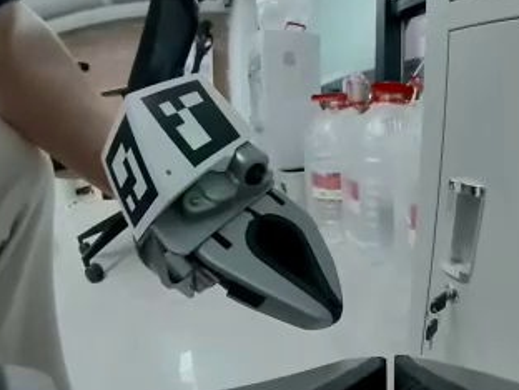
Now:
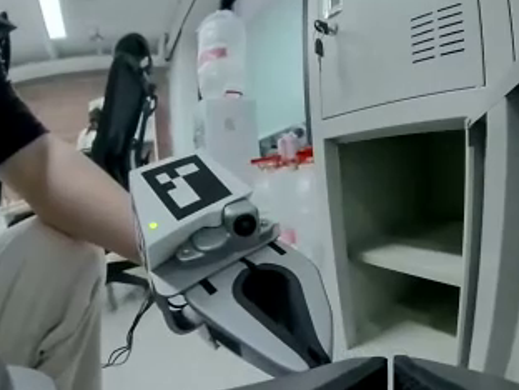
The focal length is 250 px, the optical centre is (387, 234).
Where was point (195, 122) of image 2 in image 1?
[250, 57]
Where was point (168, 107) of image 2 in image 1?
[227, 52]
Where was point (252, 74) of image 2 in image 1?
[318, 7]
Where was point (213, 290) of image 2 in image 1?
moved
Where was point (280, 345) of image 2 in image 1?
moved
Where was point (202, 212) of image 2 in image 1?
moved
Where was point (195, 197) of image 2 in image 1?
moved
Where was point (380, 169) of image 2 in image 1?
hidden
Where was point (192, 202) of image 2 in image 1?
moved
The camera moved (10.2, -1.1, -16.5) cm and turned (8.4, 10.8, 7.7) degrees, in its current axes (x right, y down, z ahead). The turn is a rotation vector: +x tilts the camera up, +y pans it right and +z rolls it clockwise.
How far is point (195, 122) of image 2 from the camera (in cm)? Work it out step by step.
Match in image 1: (250, 57)
Lens distortion: too large to triangulate
Estimated depth ~ 114.1 cm
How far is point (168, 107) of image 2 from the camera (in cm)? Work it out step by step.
Match in image 1: (227, 52)
Lens distortion: too large to triangulate
Estimated depth ~ 318.9 cm
